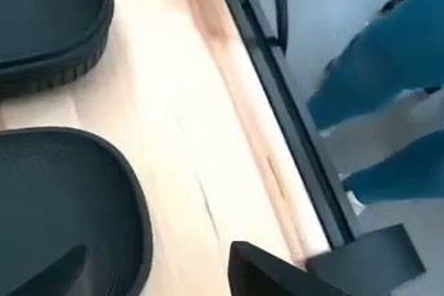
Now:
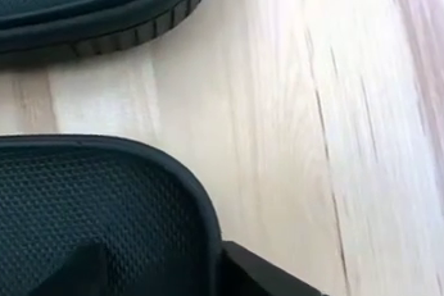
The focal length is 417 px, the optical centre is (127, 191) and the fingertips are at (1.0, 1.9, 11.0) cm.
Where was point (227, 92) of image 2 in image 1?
[122, 115]
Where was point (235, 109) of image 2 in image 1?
[128, 123]
